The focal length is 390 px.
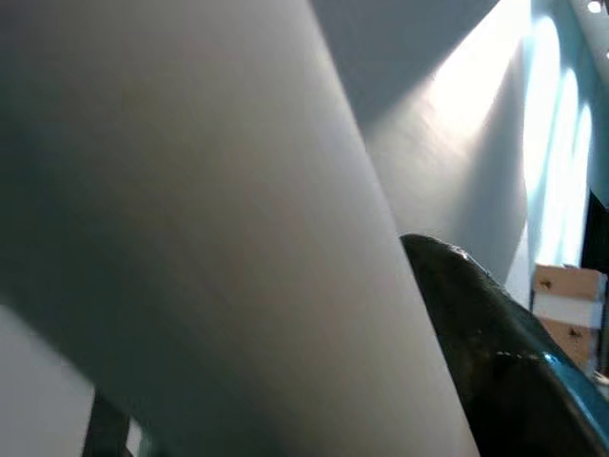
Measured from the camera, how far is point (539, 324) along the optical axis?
0.067m

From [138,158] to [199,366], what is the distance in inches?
1.27

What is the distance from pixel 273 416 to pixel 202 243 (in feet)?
0.100

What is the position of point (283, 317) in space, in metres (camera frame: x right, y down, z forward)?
(-0.003, 0.014, 0.058)

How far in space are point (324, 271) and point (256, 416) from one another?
0.026 metres

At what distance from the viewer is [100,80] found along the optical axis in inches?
1.85

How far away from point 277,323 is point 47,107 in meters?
0.042

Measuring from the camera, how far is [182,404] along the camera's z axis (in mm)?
64

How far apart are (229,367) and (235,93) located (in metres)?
0.040

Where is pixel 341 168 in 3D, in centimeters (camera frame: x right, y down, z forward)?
(0.6, -0.9, 6.2)

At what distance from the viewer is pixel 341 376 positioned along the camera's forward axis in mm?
62

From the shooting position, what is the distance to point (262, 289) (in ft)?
0.183

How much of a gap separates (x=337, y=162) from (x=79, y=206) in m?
0.037

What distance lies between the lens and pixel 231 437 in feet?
0.209

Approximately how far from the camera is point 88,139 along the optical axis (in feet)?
0.155

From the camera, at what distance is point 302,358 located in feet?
0.196

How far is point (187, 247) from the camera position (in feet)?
0.171

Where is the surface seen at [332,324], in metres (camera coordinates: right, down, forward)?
(0.004, 0.016, 0.061)
